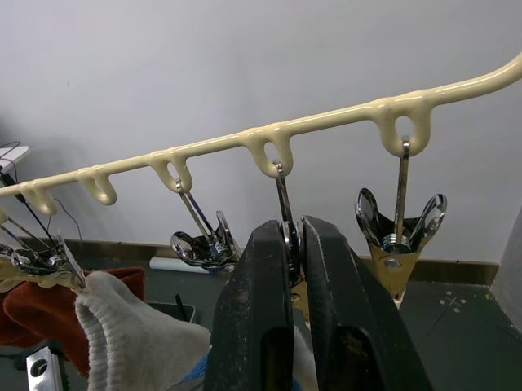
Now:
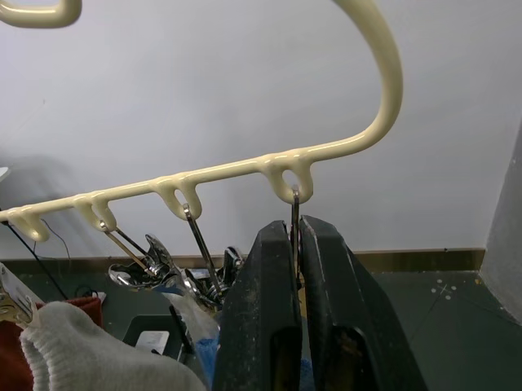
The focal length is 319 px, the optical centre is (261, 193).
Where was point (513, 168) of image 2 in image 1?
out of view
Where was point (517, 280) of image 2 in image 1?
out of view
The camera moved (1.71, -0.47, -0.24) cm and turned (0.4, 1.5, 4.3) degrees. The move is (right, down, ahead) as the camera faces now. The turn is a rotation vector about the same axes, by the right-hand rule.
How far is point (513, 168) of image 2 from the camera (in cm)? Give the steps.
Match in image 1: out of view, so can't triangulate
Depth ≈ 78.7 cm
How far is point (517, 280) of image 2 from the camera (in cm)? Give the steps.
Match in image 1: out of view, so can't triangulate
Depth ≈ 86.8 cm
